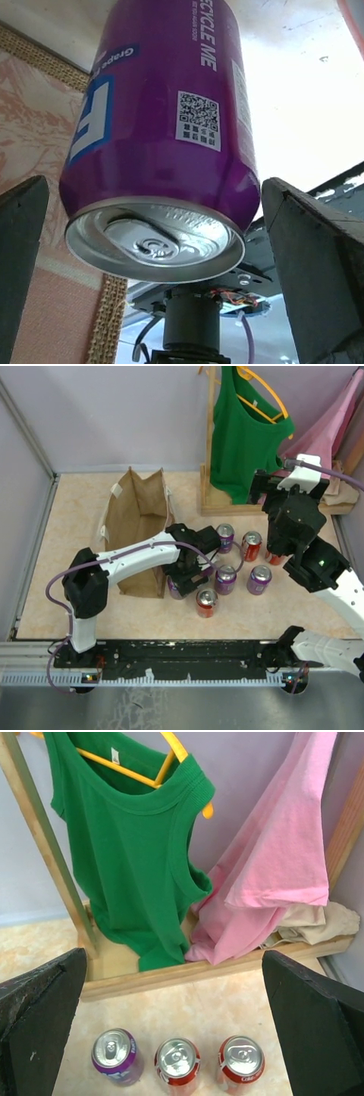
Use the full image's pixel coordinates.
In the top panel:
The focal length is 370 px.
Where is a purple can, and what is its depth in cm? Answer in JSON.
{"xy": [162, 121], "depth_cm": 10.9}
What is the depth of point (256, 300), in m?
0.419
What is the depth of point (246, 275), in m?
0.374
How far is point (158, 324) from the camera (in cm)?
53.7
